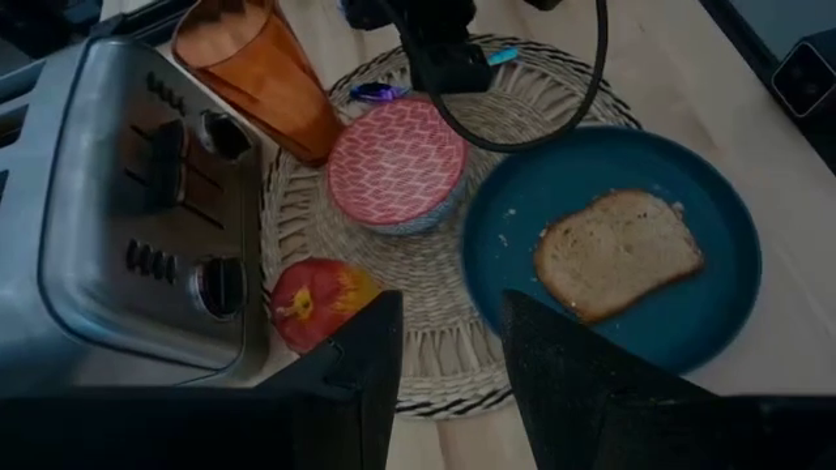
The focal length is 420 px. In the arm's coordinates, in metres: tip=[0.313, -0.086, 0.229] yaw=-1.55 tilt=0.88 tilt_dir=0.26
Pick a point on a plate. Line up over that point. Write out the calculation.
Plate: pixel (677, 327)
Going straight down, the gripper lands at: (523, 412)
Error right in the picture ≈ 0.111 m
Error up in the picture ≈ 0.050 m
Picture right, in the arm's axes = (cos(yaw), sin(yaw)) = (cos(-1.55), sin(-1.55)) = (0.021, -1.000)
Picture up, in the arm's axes = (-sin(yaw), cos(yaw)) = (1.000, 0.021)
Move = error right · picture right + error up · picture up = 0.111 · (0.021, -1.000) + 0.050 · (1.000, 0.021) = (0.052, -0.110) m
Target = tip + move = (0.313, -0.086) + (0.052, -0.110) = (0.365, -0.196) m
Distance to move = √(0.052² + (-0.110)²) = 0.122 m
Lined up before the move (within 0.02 m)? 0.122 ≥ 0.02, so no
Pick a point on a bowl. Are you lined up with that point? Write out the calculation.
Bowl: pixel (399, 154)
Going straight down, the gripper lands at: (523, 412)
Error right in the picture ≈ -0.074 m
Error up in the picture ≈ 0.193 m
Picture right, in the arm's axes = (cos(yaw), sin(yaw)) = (cos(-1.55), sin(-1.55)) = (0.021, -1.000)
Picture up, in the arm's axes = (-sin(yaw), cos(yaw)) = (1.000, 0.021)
Move = error right · picture right + error up · picture up = -0.074 · (0.021, -1.000) + 0.193 · (1.000, 0.021) = (0.191, 0.078) m
Target = tip + move = (0.313, -0.086) + (0.191, 0.078) = (0.504, -0.008) m
Distance to move = √(0.191² + 0.078²) = 0.206 m
Lined up (within 0.02 m)? 0.206 ≥ 0.02, so no
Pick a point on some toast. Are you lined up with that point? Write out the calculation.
Toast: pixel (617, 250)
Going straight down, the gripper lands at: (523, 412)
Error right in the picture ≈ 0.082 m
Error up in the picture ≈ 0.107 m
Picture right, in the arm's axes = (cos(yaw), sin(yaw)) = (cos(-1.55), sin(-1.55)) = (0.021, -1.000)
Picture up, in the arm's axes = (-sin(yaw), cos(yaw)) = (1.000, 0.021)
Move = error right · picture right + error up · picture up = 0.082 · (0.021, -1.000) + 0.107 · (1.000, 0.021) = (0.109, -0.080) m
Target = tip + move = (0.313, -0.086) + (0.109, -0.080) = (0.422, -0.166) m
Distance to move = √(0.109² + (-0.080)²) = 0.135 m
Lined up (within 0.02 m)? 0.135 ≥ 0.02, so no
